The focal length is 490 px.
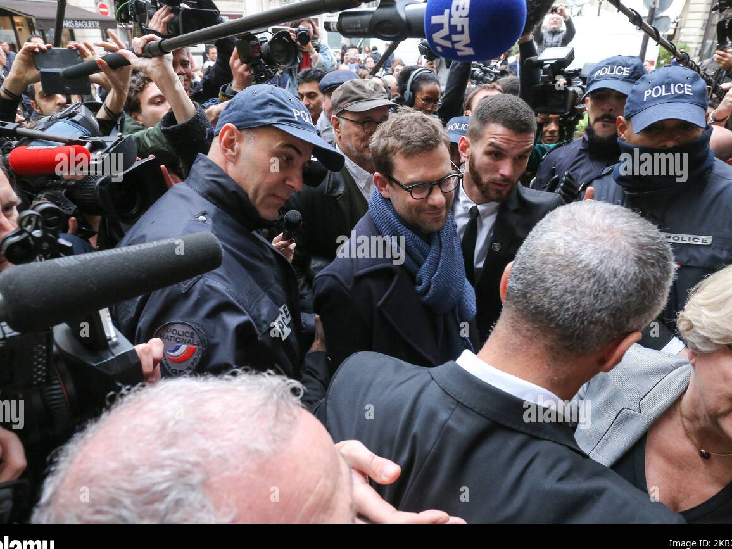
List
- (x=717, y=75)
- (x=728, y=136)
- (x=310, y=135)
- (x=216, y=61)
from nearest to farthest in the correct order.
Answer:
1. (x=310, y=135)
2. (x=728, y=136)
3. (x=216, y=61)
4. (x=717, y=75)

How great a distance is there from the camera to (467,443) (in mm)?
1100

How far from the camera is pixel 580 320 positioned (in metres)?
1.14

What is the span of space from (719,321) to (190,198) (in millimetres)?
1731

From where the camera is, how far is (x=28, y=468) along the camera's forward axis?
96cm

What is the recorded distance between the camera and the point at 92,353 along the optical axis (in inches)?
38.9

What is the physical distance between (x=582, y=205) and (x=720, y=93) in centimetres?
351

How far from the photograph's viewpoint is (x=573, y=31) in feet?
24.4

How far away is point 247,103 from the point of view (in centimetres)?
191

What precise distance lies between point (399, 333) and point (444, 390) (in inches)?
32.7

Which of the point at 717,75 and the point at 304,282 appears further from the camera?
the point at 717,75

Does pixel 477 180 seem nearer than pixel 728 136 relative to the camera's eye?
Yes

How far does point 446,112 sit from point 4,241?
3.70 meters

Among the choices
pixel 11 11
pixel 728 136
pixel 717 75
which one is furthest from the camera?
pixel 11 11

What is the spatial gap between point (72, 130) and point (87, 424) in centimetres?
187

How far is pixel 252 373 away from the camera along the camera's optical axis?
1116 mm

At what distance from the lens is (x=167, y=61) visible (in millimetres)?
2213

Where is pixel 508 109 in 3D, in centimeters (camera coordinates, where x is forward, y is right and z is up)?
(276, 80, 93)

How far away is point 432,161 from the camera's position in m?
2.18

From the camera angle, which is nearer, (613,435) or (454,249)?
(613,435)

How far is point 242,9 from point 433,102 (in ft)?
113

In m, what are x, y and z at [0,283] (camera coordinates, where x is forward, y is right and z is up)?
(0.65, -0.48, -0.01)
